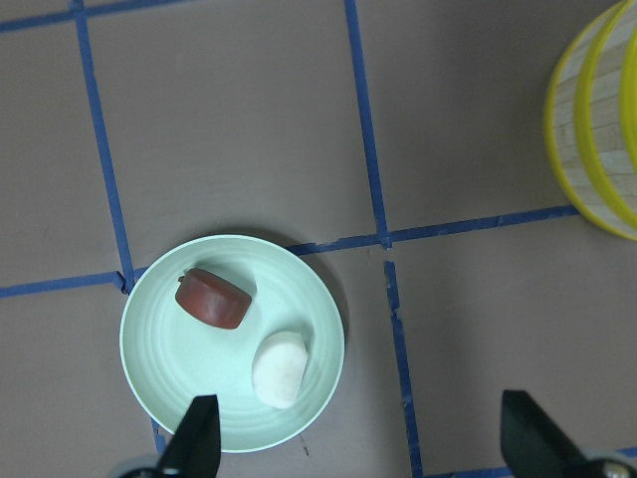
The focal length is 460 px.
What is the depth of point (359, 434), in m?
0.442
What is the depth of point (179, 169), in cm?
42.2
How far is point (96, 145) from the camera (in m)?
0.422
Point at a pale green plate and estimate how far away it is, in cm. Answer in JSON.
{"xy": [177, 358], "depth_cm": 43.2}
